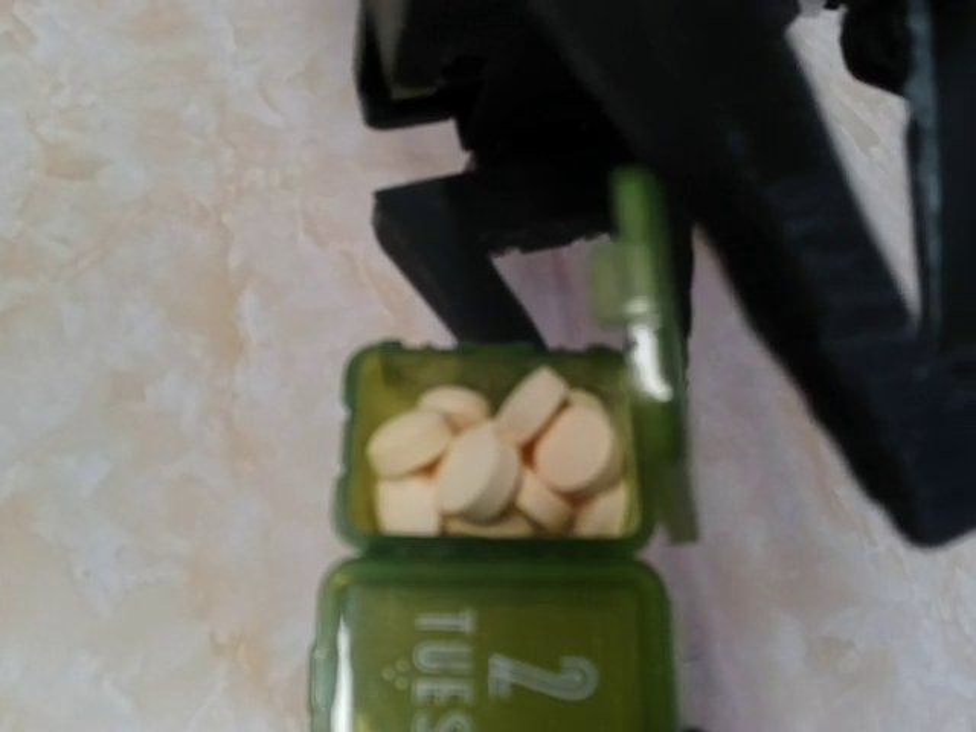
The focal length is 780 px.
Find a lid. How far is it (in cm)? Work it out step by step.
Location: (429, 647)
Edges: (314, 645), (670, 645)
Apparent span = 670 - 314 = 356 px
Actual span ≈ 3.8 cm
Depth = focal length × actual span / apparent span = 780 × 3.8 / 356 = 8.3 cm
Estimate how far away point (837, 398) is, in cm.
6.0
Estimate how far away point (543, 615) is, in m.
0.08
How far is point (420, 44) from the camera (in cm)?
10.1
